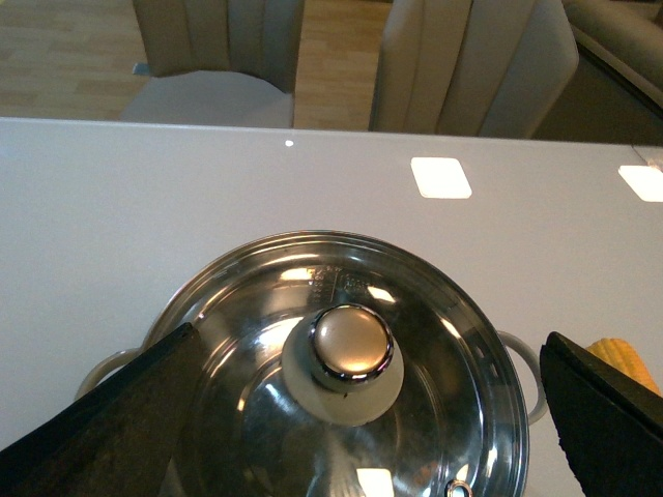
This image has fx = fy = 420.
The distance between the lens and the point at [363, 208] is 571 mm.
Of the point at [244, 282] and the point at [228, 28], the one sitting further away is the point at [228, 28].
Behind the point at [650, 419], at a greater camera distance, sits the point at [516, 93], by 978 mm.
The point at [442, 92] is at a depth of 1108 mm.
